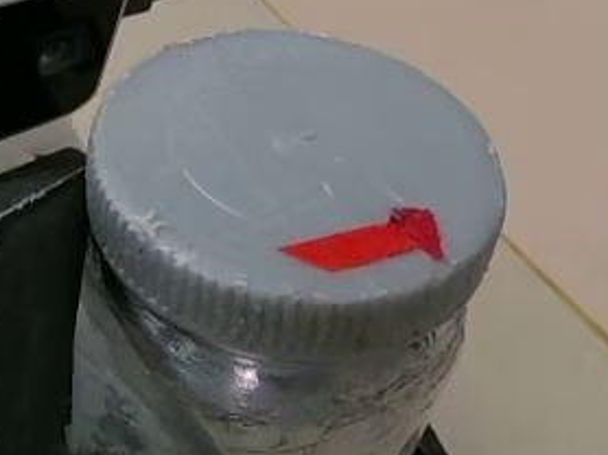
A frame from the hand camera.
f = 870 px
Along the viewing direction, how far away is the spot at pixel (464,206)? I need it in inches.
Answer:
About 4 inches from the camera.
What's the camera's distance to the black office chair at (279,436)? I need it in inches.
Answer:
I can't find the black office chair in this picture.
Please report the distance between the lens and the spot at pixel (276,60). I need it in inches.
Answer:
The spot at pixel (276,60) sits about 4 inches away.
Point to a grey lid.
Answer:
(298,197)
